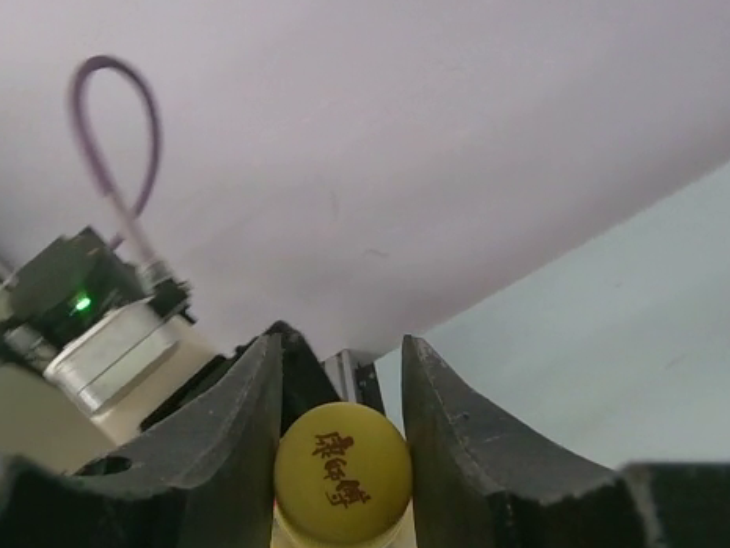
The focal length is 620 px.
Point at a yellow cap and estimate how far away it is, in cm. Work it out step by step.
Location: (344, 462)
Opposite edges: (343, 402), (343, 545)
Size in pixels = 545 - 402 = 143 px
Real size ≈ 3.0 cm
Depth = focal length * real size / size in pixels = 620 * 3.0 / 143 = 13.0 cm
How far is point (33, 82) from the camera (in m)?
0.700
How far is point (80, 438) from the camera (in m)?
0.929
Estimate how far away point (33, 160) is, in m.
0.745
